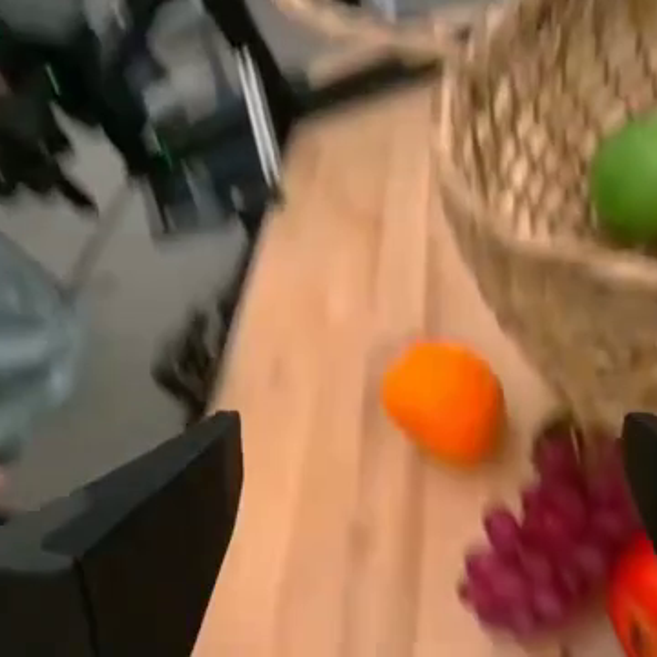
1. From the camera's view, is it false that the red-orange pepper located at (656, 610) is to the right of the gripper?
no
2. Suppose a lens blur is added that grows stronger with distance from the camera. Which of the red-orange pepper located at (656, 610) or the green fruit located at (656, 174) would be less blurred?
the red-orange pepper
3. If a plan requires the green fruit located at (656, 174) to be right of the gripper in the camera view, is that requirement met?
yes
